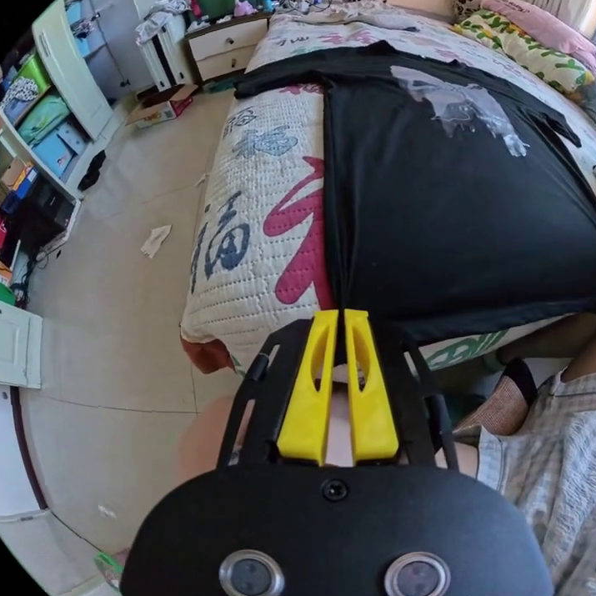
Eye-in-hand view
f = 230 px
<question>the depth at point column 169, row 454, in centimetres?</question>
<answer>63.9 cm</answer>
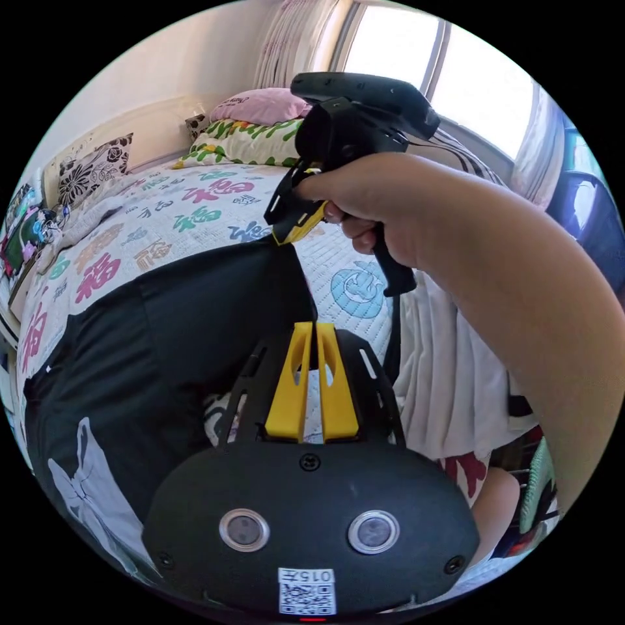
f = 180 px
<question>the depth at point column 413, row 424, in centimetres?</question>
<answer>13.2 cm</answer>
